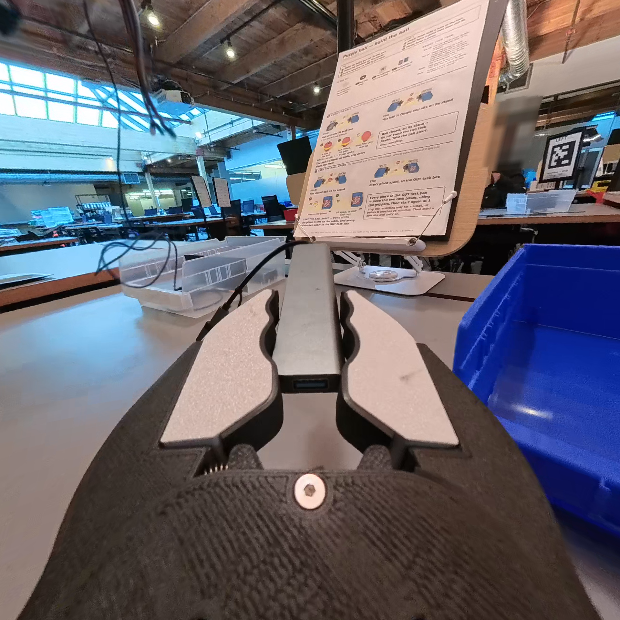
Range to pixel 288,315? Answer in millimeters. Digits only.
123

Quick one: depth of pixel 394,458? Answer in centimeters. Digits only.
6.5

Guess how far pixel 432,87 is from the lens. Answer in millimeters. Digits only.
436

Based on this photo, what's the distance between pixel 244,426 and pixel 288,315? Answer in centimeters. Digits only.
6.3

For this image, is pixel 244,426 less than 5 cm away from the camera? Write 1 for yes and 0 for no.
0

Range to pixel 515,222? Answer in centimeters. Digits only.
129.2

